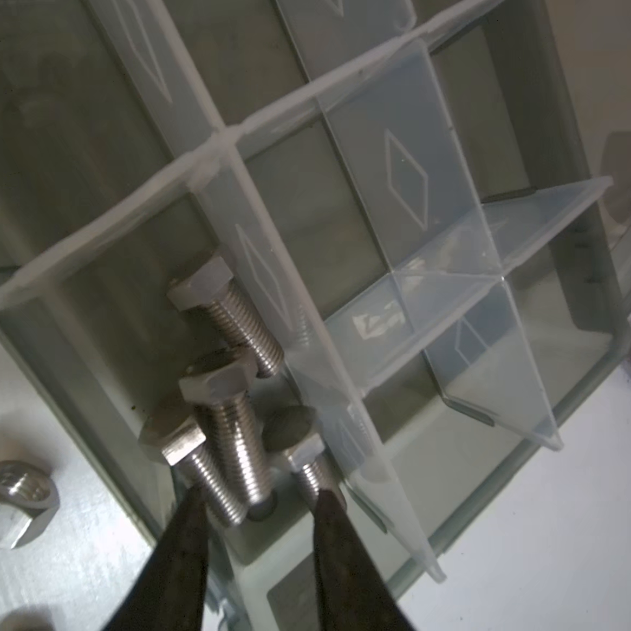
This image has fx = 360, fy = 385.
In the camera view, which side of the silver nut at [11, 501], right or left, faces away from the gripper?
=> left
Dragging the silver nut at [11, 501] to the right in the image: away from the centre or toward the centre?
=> toward the centre
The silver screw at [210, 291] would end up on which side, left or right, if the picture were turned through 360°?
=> left
